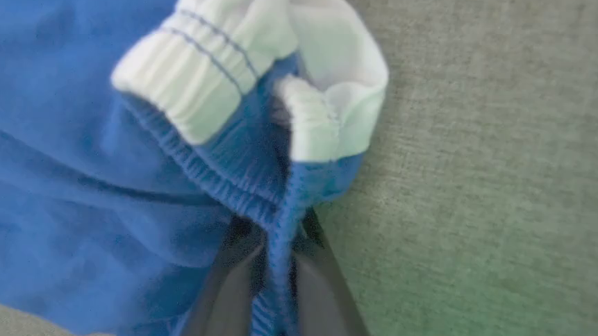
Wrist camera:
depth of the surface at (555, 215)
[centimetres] Close to 8.3 cm.
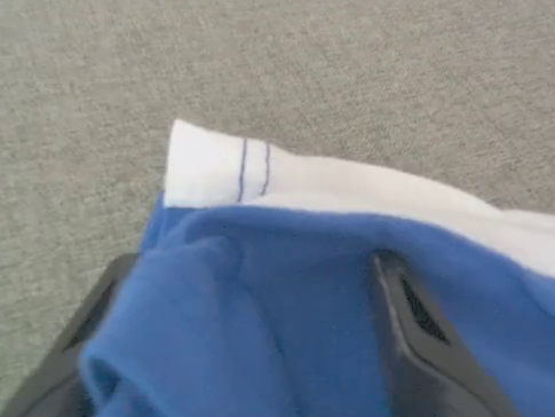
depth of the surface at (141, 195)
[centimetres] Close to 12.5 cm.
